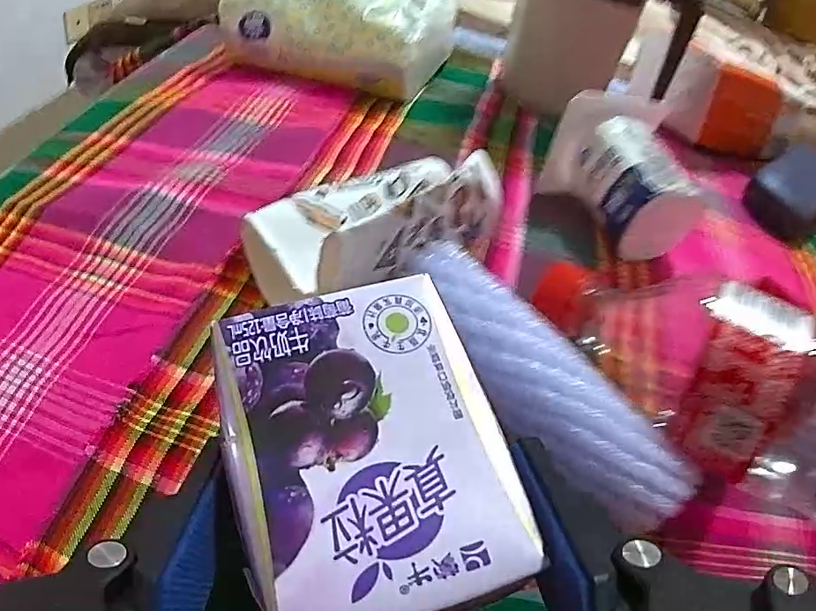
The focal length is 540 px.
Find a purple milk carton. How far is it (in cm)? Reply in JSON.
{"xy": [357, 456], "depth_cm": 9.3}
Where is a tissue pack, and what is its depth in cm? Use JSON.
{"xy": [340, 23], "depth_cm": 28.9}
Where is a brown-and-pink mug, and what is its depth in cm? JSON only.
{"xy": [578, 32], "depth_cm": 28.5}
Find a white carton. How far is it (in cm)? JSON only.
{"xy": [375, 226], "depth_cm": 15.3}
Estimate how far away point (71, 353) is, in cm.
16.5
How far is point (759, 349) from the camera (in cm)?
12.2
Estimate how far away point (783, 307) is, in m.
0.129
